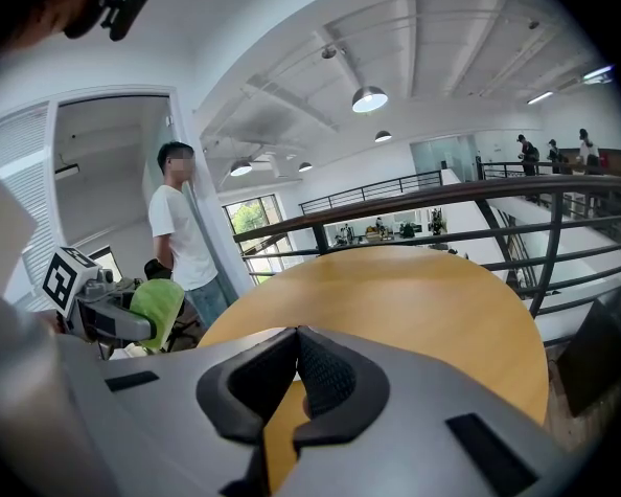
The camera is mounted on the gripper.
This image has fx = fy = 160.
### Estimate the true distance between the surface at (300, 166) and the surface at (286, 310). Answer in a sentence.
The Euclidean distance from the surface at (300, 166) to the surface at (286, 310) measures 20.9 feet.

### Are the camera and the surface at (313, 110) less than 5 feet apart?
No.

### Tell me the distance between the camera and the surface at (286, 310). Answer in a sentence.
From where the picture was taken, the surface at (286, 310) is about 1.8 feet away.

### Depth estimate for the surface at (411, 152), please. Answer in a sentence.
Seen from the camera, the surface at (411, 152) lies at a depth of 16.2 feet.

